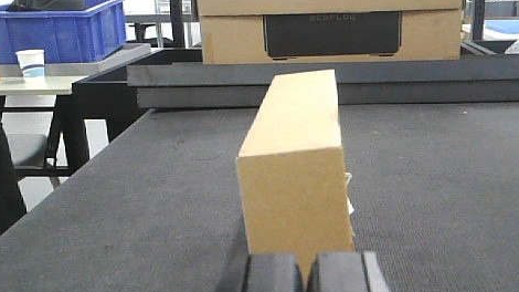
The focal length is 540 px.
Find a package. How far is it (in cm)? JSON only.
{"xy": [295, 163], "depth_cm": 26.4}
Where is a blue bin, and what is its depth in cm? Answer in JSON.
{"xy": [55, 27], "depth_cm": 152.3}
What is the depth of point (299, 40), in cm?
95.1
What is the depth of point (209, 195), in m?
0.598
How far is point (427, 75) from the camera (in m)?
0.940
